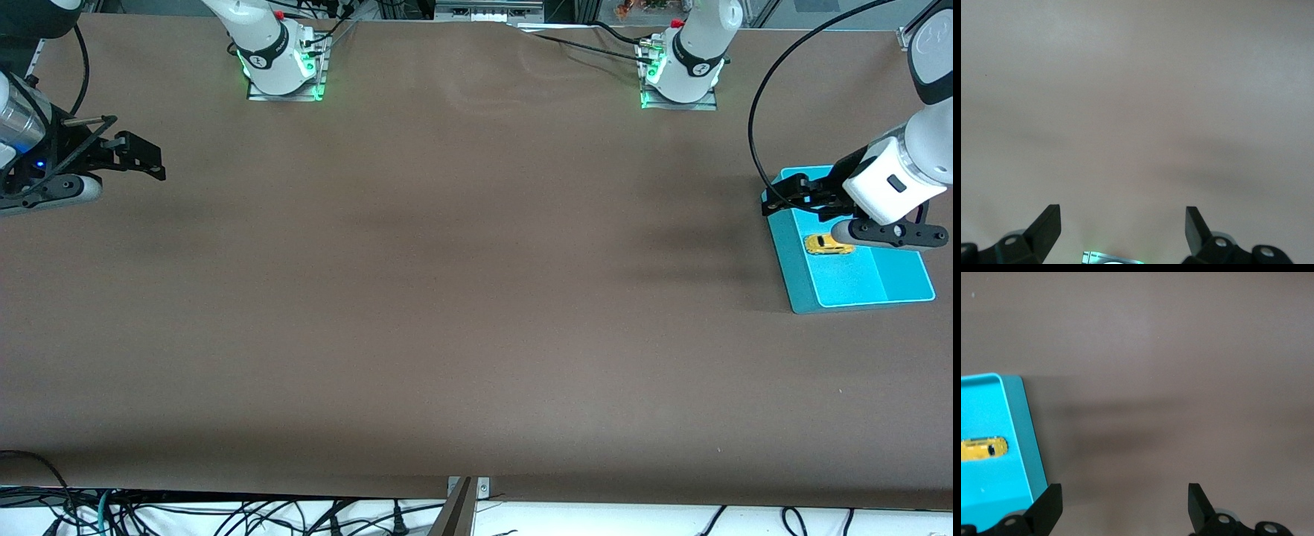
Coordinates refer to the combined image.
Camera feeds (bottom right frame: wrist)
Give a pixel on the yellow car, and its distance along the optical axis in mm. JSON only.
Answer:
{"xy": [982, 449], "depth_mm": 459}

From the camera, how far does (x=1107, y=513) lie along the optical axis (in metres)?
0.569

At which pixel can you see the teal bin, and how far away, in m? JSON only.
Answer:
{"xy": [1024, 438], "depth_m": 0.437}

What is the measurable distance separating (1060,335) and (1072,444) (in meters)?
0.254

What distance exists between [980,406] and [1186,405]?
48.0cm

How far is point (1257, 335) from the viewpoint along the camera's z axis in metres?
0.503

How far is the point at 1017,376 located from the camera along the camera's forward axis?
45.2cm

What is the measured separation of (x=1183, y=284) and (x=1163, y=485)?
0.489 m

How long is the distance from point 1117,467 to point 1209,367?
337 mm

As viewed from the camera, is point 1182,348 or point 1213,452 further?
point 1213,452

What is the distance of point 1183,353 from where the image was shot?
1.628 ft

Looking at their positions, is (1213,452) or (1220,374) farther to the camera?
(1213,452)

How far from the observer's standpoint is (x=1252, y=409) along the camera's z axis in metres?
0.542

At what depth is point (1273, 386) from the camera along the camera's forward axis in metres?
0.535

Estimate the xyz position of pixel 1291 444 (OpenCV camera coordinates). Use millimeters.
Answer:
(414, 104, 575)

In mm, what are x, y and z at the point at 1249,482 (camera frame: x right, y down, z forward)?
(307, 213, 589)

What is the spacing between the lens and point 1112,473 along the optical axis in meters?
0.545

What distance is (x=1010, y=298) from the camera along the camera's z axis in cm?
43.9

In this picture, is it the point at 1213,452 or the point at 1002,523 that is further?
the point at 1213,452
